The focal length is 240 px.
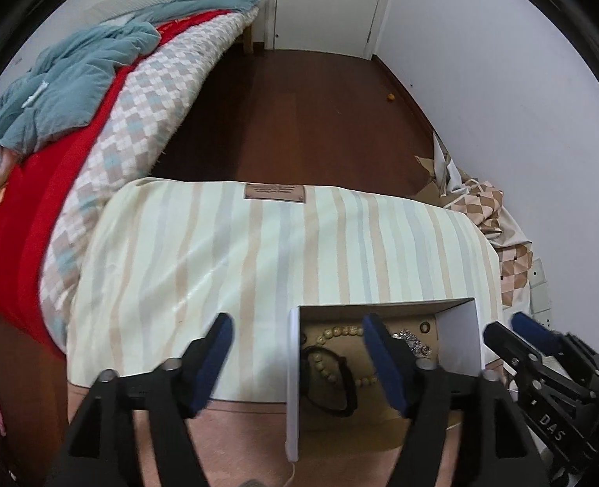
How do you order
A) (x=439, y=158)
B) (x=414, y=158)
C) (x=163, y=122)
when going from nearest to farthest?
(x=163, y=122) < (x=439, y=158) < (x=414, y=158)

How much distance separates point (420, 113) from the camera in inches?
45.86

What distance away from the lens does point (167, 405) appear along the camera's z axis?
0.05 meters

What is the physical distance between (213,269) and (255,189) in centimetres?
11.1

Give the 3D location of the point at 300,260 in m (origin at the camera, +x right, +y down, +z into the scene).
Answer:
(0.001, 0.017, 0.252)

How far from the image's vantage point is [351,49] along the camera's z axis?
5.107 ft

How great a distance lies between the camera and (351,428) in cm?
18.3

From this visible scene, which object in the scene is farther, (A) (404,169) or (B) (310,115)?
(B) (310,115)

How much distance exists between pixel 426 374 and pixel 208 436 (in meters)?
0.22

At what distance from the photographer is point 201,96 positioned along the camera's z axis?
1104 mm

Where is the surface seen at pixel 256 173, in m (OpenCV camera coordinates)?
(-0.162, -0.269, 0.881)

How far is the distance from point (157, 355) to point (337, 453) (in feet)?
0.62

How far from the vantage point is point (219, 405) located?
0.18 metres

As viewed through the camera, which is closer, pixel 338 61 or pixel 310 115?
pixel 310 115

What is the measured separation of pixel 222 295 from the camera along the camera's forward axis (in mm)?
220

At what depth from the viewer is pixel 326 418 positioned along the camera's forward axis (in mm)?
187

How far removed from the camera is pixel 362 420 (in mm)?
188

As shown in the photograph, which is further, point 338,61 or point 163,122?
point 338,61

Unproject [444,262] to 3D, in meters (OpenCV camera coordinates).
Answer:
(0.192, 0.024, 0.274)

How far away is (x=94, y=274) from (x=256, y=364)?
0.23m

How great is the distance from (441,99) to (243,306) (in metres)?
1.38

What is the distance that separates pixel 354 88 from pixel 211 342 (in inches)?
64.50

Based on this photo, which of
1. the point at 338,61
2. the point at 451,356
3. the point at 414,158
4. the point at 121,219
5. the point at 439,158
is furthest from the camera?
the point at 338,61
